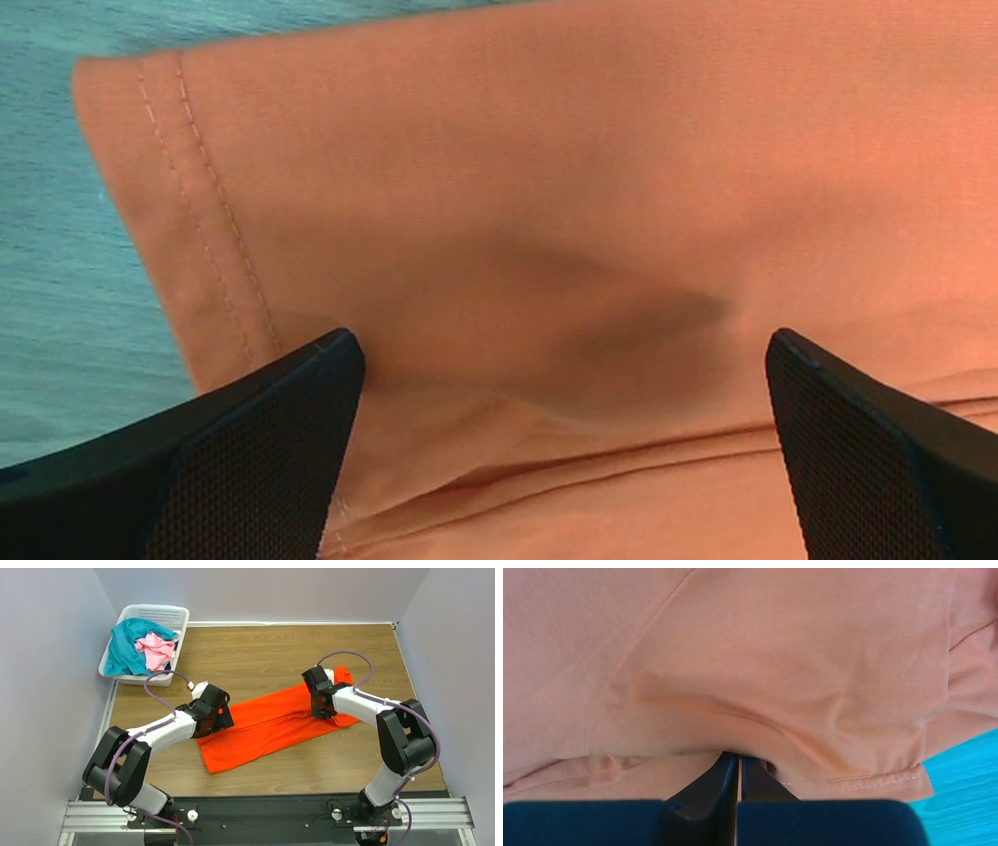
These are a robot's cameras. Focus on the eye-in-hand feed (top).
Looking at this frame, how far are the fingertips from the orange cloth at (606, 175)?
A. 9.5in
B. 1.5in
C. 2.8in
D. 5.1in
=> B
